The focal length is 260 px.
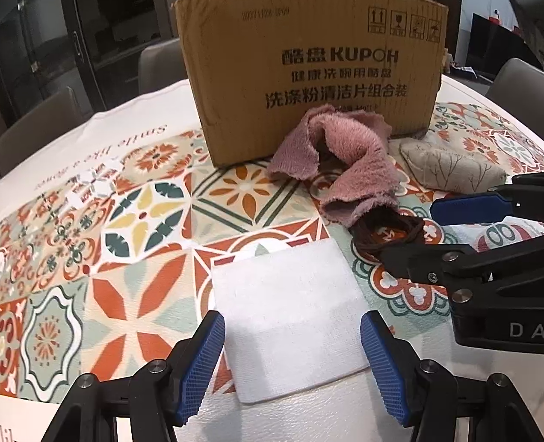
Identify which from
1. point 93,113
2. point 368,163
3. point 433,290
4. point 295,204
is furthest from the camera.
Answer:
point 93,113

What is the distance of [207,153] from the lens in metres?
0.26

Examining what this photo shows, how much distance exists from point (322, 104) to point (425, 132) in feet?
0.43

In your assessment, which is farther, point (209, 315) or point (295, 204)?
point (295, 204)

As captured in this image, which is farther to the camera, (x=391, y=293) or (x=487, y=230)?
(x=487, y=230)

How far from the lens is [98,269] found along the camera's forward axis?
172mm

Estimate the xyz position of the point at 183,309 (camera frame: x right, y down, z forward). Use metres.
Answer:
(-0.053, 0.051, 0.143)

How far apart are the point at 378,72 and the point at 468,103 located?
12.71 inches

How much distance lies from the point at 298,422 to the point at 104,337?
5.08 inches

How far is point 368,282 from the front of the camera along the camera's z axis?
5.54 inches

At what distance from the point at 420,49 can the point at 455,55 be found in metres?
3.02

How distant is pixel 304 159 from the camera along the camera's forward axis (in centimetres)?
17.2

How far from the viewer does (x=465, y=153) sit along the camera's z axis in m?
0.23

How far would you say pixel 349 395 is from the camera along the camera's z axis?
100 millimetres

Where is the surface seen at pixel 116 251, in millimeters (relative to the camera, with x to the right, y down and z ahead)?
(-124, 21, 182)

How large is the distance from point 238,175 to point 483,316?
0.669ft

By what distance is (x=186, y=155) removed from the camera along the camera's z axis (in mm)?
265

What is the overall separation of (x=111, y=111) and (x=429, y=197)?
2.048 ft

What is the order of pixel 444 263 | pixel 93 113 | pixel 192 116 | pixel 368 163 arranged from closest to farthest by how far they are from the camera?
1. pixel 444 263
2. pixel 368 163
3. pixel 192 116
4. pixel 93 113

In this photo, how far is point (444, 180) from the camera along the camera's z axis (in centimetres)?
17.5

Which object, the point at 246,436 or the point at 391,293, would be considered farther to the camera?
the point at 391,293

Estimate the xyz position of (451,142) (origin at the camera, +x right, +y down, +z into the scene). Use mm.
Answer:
(206, -99, 245)

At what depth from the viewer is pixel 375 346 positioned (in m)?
0.09
